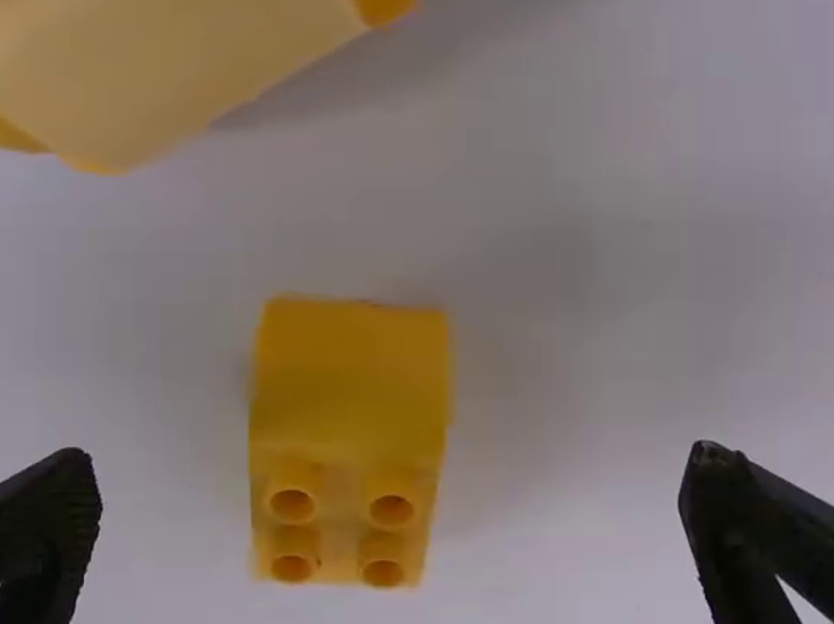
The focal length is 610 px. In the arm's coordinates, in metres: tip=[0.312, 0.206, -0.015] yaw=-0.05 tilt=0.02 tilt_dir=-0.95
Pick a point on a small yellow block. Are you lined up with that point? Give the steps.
Small yellow block: at (348, 422)
Where the gripper would land: (388, 481)
Gap right in the image ~ -0.006 m
Gap up in the image ~ 0.012 m
Image right, in the arm's axes = (cos(yaw), sin(yaw)) = (cos(-0.05), sin(-0.05)) = (0.999, -0.050)
Image up, in the arm's axes = (-sin(yaw), cos(yaw)) = (0.050, 0.999)
Move = gap right * image right + gap up * image up = -0.006 * (0.999, -0.050) + 0.012 * (0.050, 0.999) = (-0.005, 0.012) m
Goal = tip + move = (0.312, 0.206) + (-0.005, 0.012) = (0.307, 0.218) m
Length of the move = sqrt((-0.005)**2 + 0.012**2) = 0.013 m
Lined up (within 0.02 m)? 0.013 < 0.02, so yes
